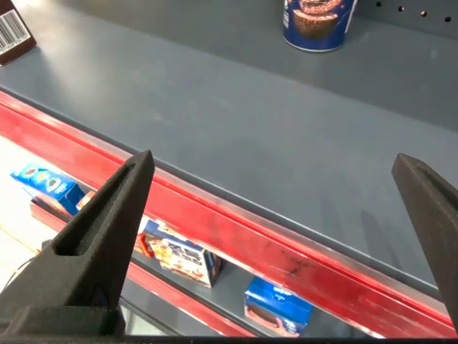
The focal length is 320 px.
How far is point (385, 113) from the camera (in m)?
0.288
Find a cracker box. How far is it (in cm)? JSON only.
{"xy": [277, 310], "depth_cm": 44.4}
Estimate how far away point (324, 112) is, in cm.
28.6
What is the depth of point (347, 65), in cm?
32.6
